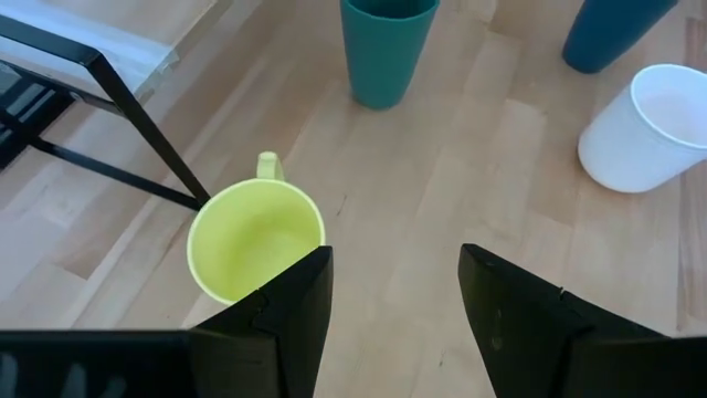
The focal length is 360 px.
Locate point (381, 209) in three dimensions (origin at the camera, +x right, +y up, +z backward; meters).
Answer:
(0.023, -0.006, -0.334)

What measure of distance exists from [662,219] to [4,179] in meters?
0.63

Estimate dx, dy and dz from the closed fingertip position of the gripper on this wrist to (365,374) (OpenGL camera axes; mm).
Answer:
(-4, -112, -163)

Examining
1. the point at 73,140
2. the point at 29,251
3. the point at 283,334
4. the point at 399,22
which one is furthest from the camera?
the point at 73,140

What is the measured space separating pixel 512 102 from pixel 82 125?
0.46 m

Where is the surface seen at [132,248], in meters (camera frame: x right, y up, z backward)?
(-0.197, -0.040, -0.311)

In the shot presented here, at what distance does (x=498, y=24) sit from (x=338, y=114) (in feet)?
0.82

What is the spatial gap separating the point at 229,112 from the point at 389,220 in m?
0.20

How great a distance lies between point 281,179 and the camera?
0.29m

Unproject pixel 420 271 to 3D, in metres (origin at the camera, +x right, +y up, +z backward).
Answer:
(0.055, -0.059, -0.309)

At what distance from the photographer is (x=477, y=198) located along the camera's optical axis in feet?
1.12

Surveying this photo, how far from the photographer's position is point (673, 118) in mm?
326

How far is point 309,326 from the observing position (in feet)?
0.26

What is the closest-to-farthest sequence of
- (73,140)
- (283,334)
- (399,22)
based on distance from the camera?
(283,334) → (399,22) → (73,140)

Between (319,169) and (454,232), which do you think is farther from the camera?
(319,169)

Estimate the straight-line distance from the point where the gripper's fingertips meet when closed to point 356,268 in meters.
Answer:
0.20

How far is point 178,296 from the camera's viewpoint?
29.4cm

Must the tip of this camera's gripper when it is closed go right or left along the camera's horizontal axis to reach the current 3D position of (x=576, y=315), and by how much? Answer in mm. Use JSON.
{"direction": "right", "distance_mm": 29}

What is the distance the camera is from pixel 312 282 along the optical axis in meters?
0.08

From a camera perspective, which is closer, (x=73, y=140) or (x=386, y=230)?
(x=386, y=230)

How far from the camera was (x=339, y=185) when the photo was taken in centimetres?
34.4

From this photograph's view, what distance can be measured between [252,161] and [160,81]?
14.1 cm

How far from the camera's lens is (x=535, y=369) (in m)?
0.06

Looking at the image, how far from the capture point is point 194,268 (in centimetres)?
21.5

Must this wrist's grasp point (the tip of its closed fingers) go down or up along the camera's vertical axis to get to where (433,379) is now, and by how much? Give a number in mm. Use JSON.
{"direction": "down", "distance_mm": 116}

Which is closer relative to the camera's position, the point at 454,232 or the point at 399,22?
the point at 399,22

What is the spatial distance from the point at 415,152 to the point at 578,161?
168 millimetres
